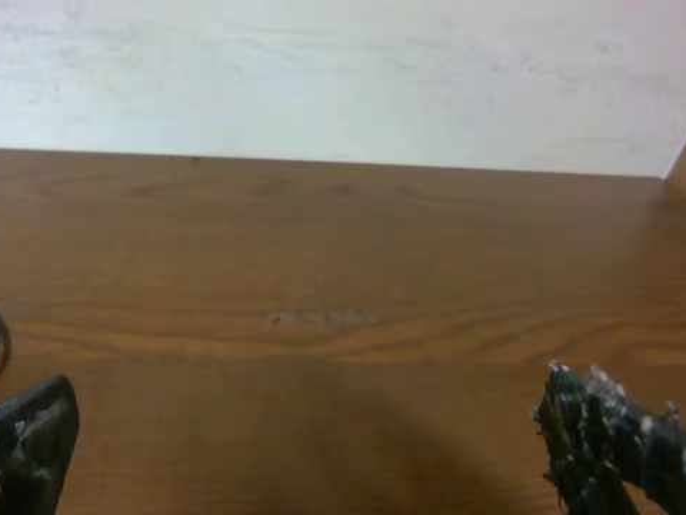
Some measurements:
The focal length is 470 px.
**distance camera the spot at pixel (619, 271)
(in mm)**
454 mm.

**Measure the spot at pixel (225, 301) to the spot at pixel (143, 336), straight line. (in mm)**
About 67 mm.

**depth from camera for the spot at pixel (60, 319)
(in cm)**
That's 31.6 cm.

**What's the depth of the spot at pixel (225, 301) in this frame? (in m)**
Estimated at 0.354 m.

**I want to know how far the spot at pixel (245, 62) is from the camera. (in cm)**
Roughly 52.3 cm.

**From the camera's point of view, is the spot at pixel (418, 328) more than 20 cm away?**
yes

